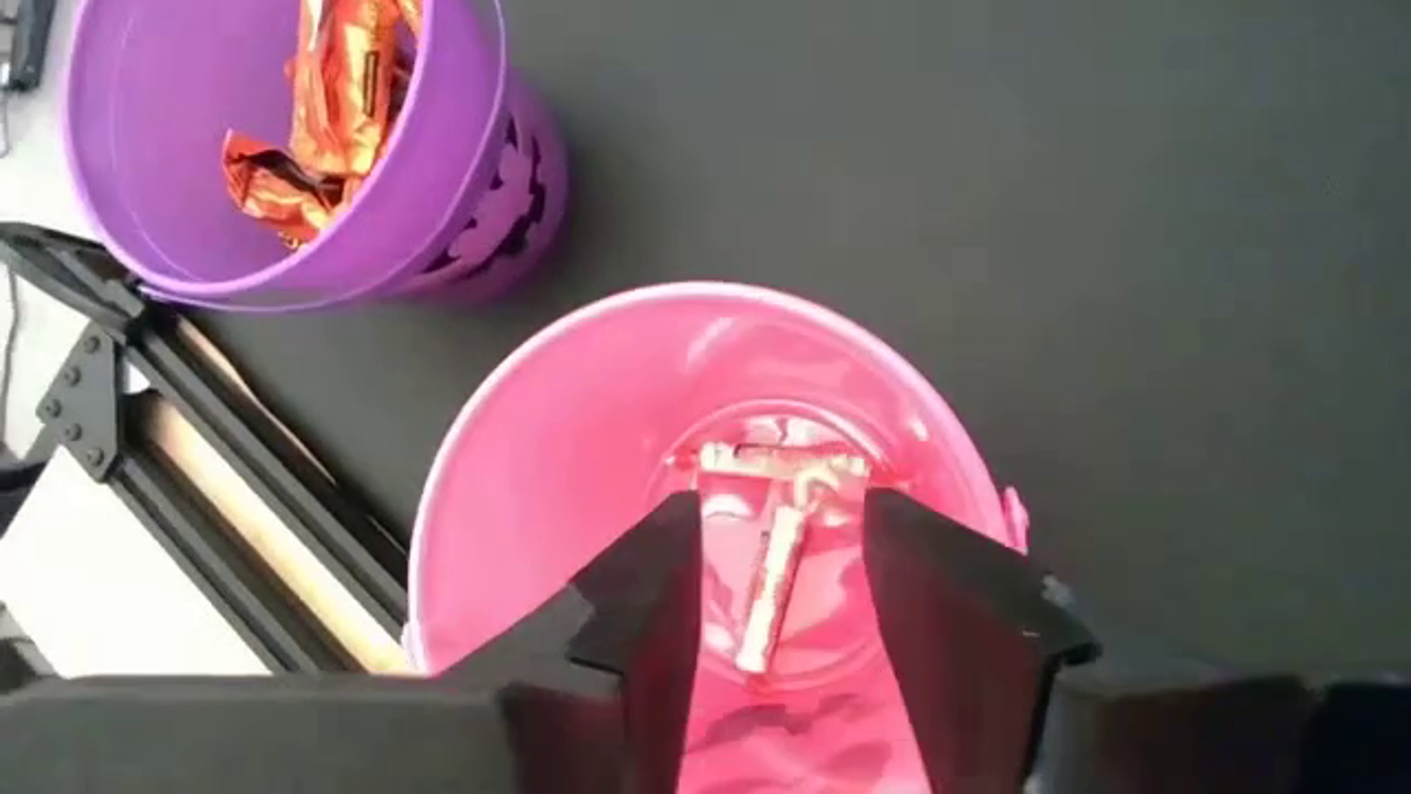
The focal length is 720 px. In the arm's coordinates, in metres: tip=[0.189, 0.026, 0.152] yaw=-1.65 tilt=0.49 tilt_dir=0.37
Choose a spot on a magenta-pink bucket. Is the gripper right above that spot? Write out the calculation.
Magenta-pink bucket: pixel (525, 475)
Going straight down, the gripper lands at: (839, 491)
Error right in the image ≈ -0.082 m
Error up in the image ≈ 0.008 m
Image right, in the arm's axes = (cos(yaw), sin(yaw)) = (cos(-1.65), sin(-1.65)) = (-0.079, -0.997)
Image up, in the arm's axes = (-sin(yaw), cos(yaw)) = (0.997, -0.079)
Move = error right × image right + error up × image up = -0.082 × (-0.079, -0.997) + 0.008 × (0.997, -0.079) = (0.014, 0.081) m
New position = tip + move = (0.189, 0.026) + (0.014, 0.081) = (0.203, 0.107) m
Length of the move = √(0.014² + 0.081²) = 0.082 m
Lined up (within 0.02 m)? 0.082 ≥ 0.02, so no
